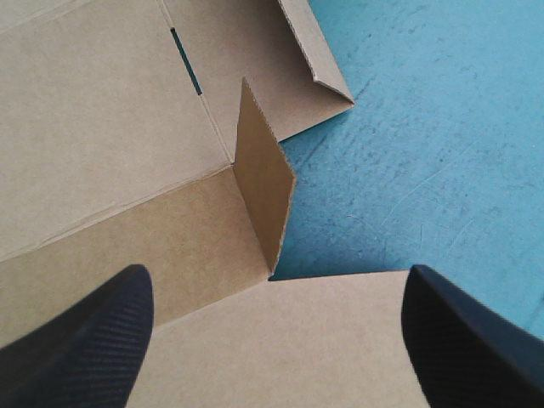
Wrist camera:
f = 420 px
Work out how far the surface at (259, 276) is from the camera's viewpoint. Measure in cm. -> Close to 26.4 centimetres.
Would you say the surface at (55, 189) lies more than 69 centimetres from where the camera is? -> no
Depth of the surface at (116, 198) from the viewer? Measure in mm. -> 324 millimetres, roughly.
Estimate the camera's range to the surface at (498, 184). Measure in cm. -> About 31.5 centimetres.
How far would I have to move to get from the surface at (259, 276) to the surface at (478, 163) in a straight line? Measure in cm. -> About 18.6 centimetres apart.
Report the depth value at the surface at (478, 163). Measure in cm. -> Around 31.8 centimetres.
